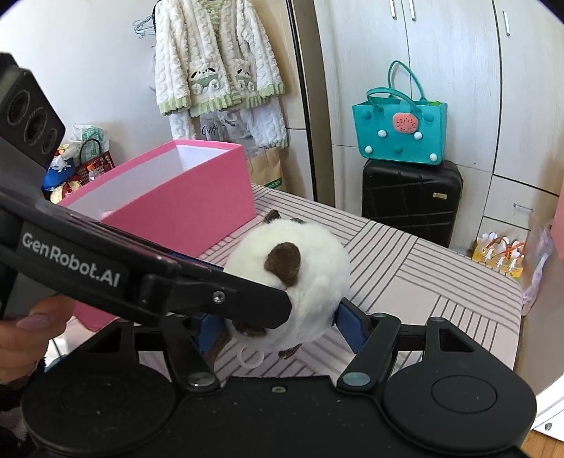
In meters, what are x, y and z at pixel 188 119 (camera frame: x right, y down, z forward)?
(-0.372, -0.518, 0.958)

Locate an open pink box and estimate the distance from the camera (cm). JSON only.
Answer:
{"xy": [165, 204], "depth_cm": 26.8}

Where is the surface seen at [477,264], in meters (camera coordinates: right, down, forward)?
(0.235, 0.023, 0.243)

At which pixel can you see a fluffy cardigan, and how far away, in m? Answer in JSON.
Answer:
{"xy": [215, 60], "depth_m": 0.849}

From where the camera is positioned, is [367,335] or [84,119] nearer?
[367,335]

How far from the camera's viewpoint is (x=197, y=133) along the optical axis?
40.71 inches

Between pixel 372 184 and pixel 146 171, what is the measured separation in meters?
0.70

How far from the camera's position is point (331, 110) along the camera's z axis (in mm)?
977

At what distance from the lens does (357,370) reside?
6.0 cm

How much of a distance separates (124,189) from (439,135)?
0.84 metres

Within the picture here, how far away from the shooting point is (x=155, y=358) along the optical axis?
20.9 cm

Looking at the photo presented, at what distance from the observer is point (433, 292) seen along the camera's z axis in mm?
230

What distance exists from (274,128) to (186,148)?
92.7cm

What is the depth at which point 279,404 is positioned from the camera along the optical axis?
0.163 ft

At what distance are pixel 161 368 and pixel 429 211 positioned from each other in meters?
0.85

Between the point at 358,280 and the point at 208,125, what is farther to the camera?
the point at 208,125

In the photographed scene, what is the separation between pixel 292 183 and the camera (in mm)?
1480

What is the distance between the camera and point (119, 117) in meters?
1.18

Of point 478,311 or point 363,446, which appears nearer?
point 363,446
